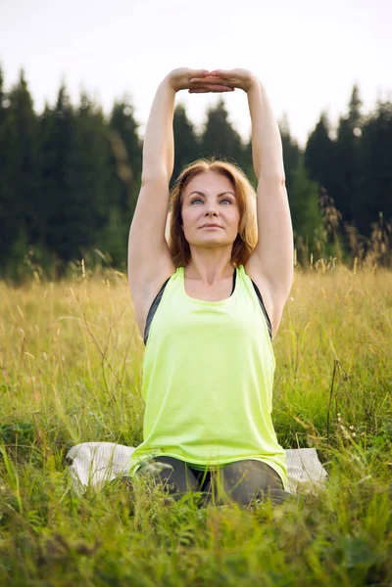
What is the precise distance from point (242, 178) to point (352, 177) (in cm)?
2444

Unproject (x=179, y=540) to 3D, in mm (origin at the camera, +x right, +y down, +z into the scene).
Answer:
(-46, 706, 1578)

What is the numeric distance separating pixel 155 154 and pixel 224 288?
0.72 metres

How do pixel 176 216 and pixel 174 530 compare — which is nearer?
pixel 174 530

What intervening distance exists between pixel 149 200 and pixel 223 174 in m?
0.35

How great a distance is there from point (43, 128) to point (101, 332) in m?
21.4

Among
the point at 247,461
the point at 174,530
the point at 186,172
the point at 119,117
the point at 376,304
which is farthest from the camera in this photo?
the point at 119,117

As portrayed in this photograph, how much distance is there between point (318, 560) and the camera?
1446mm

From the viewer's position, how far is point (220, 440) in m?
2.06

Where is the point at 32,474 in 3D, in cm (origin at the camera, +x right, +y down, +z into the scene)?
(-66, 73, 224)

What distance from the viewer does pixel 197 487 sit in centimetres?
207

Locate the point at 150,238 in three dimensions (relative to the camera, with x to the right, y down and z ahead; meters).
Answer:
(-0.20, -0.25, 2.47)

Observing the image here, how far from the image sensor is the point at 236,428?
2.07 metres

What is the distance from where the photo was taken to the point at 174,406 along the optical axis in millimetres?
2098

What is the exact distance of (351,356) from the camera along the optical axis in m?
3.21

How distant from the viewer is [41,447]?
275 centimetres

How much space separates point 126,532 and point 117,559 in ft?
0.65

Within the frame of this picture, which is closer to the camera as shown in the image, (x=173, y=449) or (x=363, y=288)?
(x=173, y=449)

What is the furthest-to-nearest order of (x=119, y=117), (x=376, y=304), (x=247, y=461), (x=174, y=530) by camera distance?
(x=119, y=117) > (x=376, y=304) > (x=247, y=461) > (x=174, y=530)

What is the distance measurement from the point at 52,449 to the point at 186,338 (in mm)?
1128

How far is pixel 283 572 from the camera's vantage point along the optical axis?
1349 millimetres

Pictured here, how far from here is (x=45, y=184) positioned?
23.2 metres

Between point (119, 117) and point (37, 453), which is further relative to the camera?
point (119, 117)
